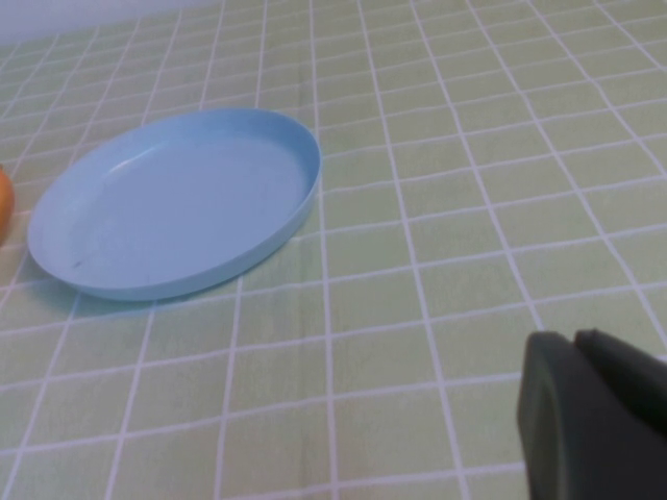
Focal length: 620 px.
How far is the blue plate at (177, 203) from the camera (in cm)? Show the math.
Physical size ≈ 18.0 cm
Opposite edges: (30, 253), (320, 161)
Apparent size = √((320 - 30)² + (253 - 161)²) = 304 px
Distance from the camera = focal length × physical size / apparent size = 620 × 18.0 / 304 = 36.7 cm
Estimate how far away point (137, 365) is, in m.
0.30
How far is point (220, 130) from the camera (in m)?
0.46
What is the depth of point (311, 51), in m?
0.55
